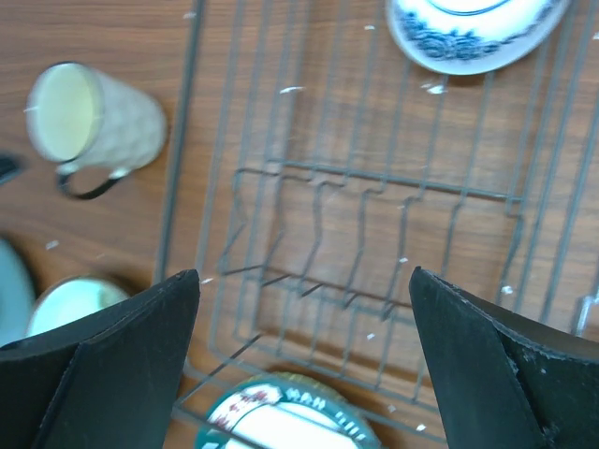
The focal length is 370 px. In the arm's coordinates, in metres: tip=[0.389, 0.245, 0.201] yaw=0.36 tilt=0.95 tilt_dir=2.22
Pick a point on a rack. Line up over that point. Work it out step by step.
Rack: at (374, 243)
Going straight down, the gripper lands at: (382, 254)
Offset right in the picture ≈ -0.006 m
Offset up in the picture ≈ 0.010 m
Picture right, in the arm's axes = (cos(yaw), sin(yaw)) = (cos(0.36), sin(0.36)) = (0.936, 0.352)
Picture up, in the arm's axes = (-sin(yaw), cos(yaw)) = (-0.352, 0.936)
Move = offset right * picture right + offset up * picture up = -0.006 * (0.936, 0.352) + 0.010 * (-0.352, 0.936) = (-0.009, 0.007) m
Goal = tip + move = (0.389, 0.245) + (-0.009, 0.007) = (0.380, 0.252) m
Length of the move = sqrt((-0.009)^2 + 0.007^2) = 0.011 m
Already lined up (within 0.02 m)? 0.011 < 0.02, so yes
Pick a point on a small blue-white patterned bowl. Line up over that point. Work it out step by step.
Small blue-white patterned bowl: at (468, 33)
Going straight down, the gripper lands at: (382, 254)
Offset right in the picture ≈ 0.067 m
Offset up in the picture ≈ 0.145 m
Picture right, in the arm's axes = (cos(yaw), sin(yaw)) = (cos(0.36), sin(0.36)) = (0.936, 0.352)
Picture up, in the arm's axes = (-sin(yaw), cos(yaw)) = (-0.352, 0.936)
Move = offset right * picture right + offset up * picture up = 0.067 * (0.936, 0.352) + 0.145 * (-0.352, 0.936) = (0.012, 0.159) m
Goal = tip + move = (0.389, 0.245) + (0.012, 0.159) = (0.401, 0.404) m
Length of the move = sqrt(0.012^2 + 0.159^2) = 0.159 m
Already lined up (within 0.02 m)? 0.159 >= 0.02, so no
